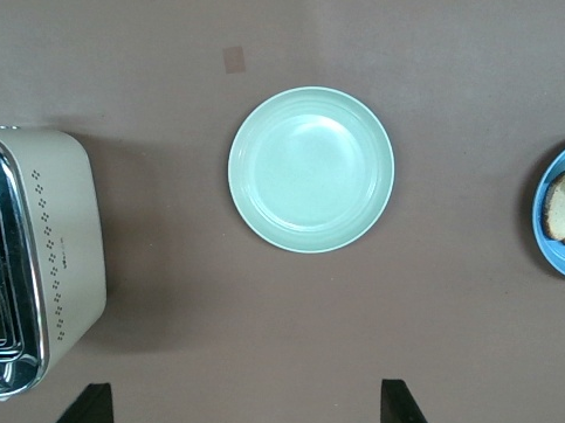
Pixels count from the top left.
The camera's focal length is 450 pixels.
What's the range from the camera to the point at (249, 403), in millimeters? 616 mm
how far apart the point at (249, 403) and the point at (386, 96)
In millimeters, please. 444 mm
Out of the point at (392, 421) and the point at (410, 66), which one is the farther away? the point at (410, 66)
